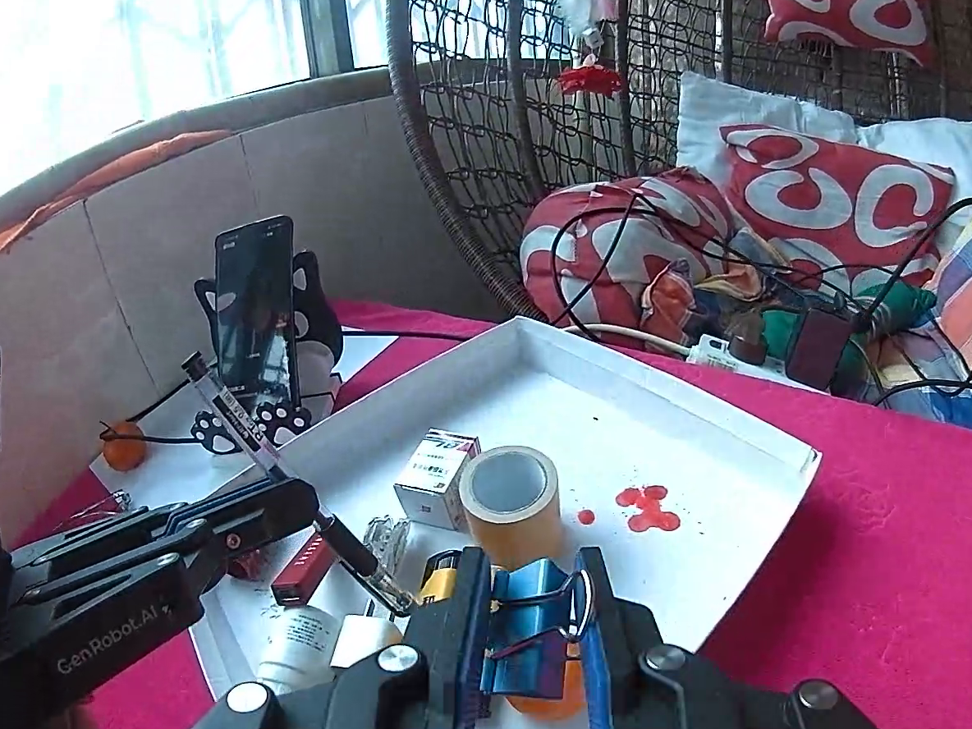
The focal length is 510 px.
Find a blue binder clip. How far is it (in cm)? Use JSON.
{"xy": [531, 634], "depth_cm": 11.0}
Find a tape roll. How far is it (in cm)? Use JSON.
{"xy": [510, 502], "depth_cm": 25.0}
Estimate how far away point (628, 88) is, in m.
0.66
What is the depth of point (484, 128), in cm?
51.9
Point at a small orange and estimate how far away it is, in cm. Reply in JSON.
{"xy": [124, 445], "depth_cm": 33.6}
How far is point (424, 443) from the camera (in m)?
0.29
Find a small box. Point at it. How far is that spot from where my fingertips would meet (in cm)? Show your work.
Where the fingertips would meet: at (535, 567), depth ≈ 12.9 cm
Small box: at (437, 478), depth ≈ 27.0 cm
Forward = object depth - fingertip depth = 27.0 - 12.9 = 14.1 cm
Right of the fingertips ≈ -5.2 cm
Down from the fingertips ≈ -1.0 cm
Total distance = sqrt(forward^2 + right^2 + down^2) = sqrt(14.1^2 + (-5.2)^2 + (-1.0)^2) = 15.1 cm
